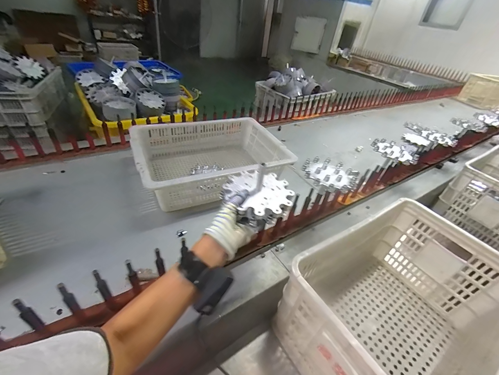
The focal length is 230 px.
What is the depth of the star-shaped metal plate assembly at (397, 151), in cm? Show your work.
Edge pixels: (371, 145), (418, 157)
True span ≈ 17.1 cm
Apparent span = √((418 - 371)² + (157 - 145)²) = 49 px
Distance from the camera = focal length · true span / apparent span = 230 · 17.1 / 49 = 80.3 cm
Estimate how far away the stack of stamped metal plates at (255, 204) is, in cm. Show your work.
Edge pixels: (221, 198), (295, 198)
True span ≈ 15.8 cm
Apparent span = 295 - 221 = 74 px
Distance from the camera = focal length · true span / apparent span = 230 · 15.8 / 74 = 49.1 cm
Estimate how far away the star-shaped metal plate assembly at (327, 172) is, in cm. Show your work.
Edge pixels: (302, 166), (356, 186)
True span ≈ 16.3 cm
Apparent span = √((356 - 302)² + (186 - 166)²) = 58 px
Distance from the camera = focal length · true span / apparent span = 230 · 16.3 / 58 = 64.6 cm
